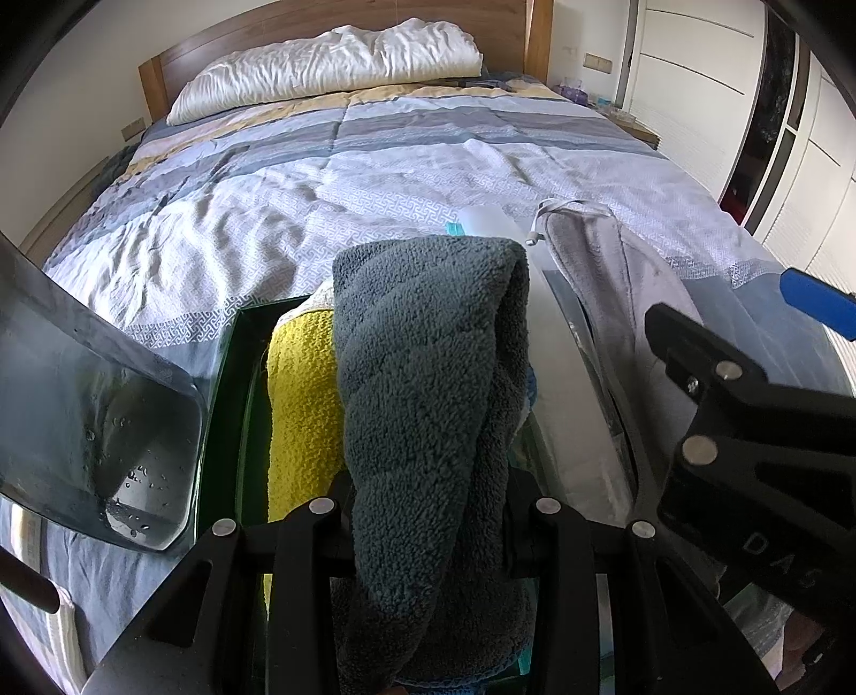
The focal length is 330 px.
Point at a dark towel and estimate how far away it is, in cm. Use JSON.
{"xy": [428, 374], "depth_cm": 7.6}
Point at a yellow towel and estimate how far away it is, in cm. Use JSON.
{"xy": [302, 406], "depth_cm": 12.1}
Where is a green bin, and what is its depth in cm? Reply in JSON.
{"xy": [230, 385], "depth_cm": 16.6}
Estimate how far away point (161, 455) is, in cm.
13.5
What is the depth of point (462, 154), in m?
0.373
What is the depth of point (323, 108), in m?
0.661
